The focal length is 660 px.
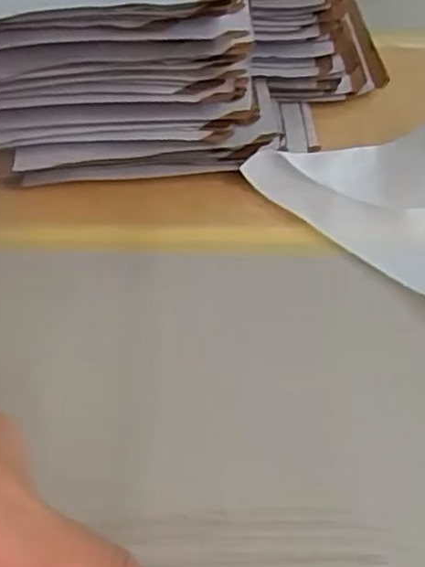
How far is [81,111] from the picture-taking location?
1.045 feet

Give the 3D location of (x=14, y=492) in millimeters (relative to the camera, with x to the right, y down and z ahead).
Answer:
(-53, 55, 185)

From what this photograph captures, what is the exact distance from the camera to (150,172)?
342 mm

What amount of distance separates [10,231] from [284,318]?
0.140 meters

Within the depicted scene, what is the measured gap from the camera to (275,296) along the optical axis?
0.303 meters

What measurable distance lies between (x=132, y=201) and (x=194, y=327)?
8.1 centimetres

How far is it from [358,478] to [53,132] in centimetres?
21.0

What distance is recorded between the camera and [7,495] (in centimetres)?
18.3

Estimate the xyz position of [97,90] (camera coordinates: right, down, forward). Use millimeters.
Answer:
(-55, -93, 311)

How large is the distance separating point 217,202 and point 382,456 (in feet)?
0.478

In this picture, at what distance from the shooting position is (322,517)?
0.815 ft

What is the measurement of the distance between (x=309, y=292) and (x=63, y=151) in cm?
13.9

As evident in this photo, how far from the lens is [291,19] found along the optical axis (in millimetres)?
335

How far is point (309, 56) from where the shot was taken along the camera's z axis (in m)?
0.348

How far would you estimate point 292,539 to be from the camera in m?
0.244

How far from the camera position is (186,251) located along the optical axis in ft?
1.044

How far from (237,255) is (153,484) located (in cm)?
11.2

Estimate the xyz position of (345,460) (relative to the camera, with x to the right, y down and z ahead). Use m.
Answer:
(0.051, 0.066, 0.260)
